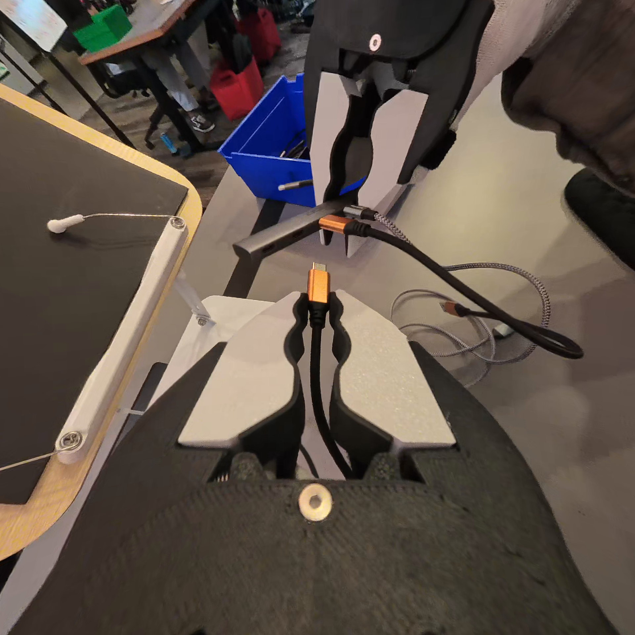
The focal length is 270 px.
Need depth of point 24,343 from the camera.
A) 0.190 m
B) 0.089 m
A

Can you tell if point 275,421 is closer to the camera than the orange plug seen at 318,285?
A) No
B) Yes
B

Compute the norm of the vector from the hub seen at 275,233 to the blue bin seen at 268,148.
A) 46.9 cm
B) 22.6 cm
A

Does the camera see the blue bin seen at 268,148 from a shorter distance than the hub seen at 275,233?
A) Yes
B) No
B

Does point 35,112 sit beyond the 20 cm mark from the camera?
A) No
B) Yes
B

